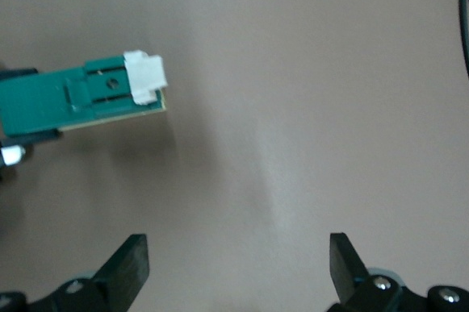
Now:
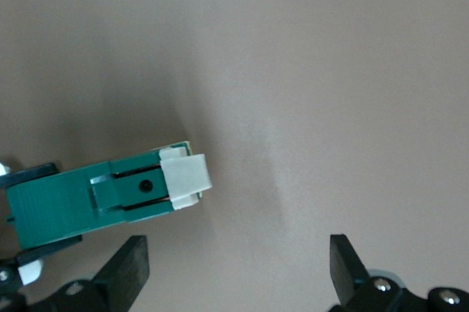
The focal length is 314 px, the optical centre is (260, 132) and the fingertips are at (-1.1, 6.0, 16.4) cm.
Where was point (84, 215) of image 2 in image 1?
[59, 110]
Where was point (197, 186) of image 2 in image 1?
[154, 81]
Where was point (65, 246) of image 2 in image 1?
[43, 138]
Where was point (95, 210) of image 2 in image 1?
[69, 105]
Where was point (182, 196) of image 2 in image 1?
[142, 91]
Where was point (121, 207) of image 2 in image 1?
[91, 103]
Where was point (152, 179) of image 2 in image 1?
[117, 78]
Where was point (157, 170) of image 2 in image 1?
[122, 71]
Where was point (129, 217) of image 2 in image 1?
[97, 113]
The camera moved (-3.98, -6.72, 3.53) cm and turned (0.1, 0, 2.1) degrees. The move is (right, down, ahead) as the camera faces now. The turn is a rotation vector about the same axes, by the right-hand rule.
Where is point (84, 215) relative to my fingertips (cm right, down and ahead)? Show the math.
Match in image 1: (59, 110)
Lens distortion: small
With the camera's turn undone = (59, 110) rotated by (-0.1, 0, -2.1) degrees = (58, 118)
Disparity in y = 118 - 215 = -97 px
Pixels from centre = 118 - 132 = -14 px
Depth = (focal length · move down - pixels from centre · move ahead) / disparity = (314 · (-6.72) - (-14) · 3.53) / (-97) = (-2110.08 - (-49.42)) / (-97) = -2060.66 / (-97) = 21.2 cm
Right of the camera ≈ -12.0 cm
Down from the camera ≈ 5.7 cm
Offset = (right, down, depth) - fingertips = (-12.0, 5.7, 21.2) - (-1.1, 6.0, 16.4) = (-10.9, -0.3, 4.8) cm
Is that point where the fingertips would close? no
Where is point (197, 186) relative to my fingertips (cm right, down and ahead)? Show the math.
Match in image 1: (154, 81)
Lens distortion: small
With the camera's turn undone = (154, 81) rotated by (-0.1, 0, -2.1) degrees = (152, 85)
Disparity in y = 85 - 186 = -101 px
Pixels from centre = 85 - 132 = -47 px
Depth = (focal length · move down - pixels from centre · move ahead) / disparity = (314 · (-6.72) - (-47) · 3.53) / (-101) = (-2110.08 - (-165.91)) / (-101) = -1944.17 / (-101) = 19.2 cm
Right of the camera = (x - centre x) · depth / focal length = (197 - 260) · 19.2 / 314 = -3.9 cm
Down from the camera = (y - centre y) · depth / focal length = (186 - 132) · 19.2 / 314 = 3.3 cm
Offset = (right, down, depth) - fingertips = (-3.9, 3.3, 19.2) - (-1.1, 6.0, 16.4) = (-2.8, -2.7, 2.8) cm
Is that point where the fingertips would close? no
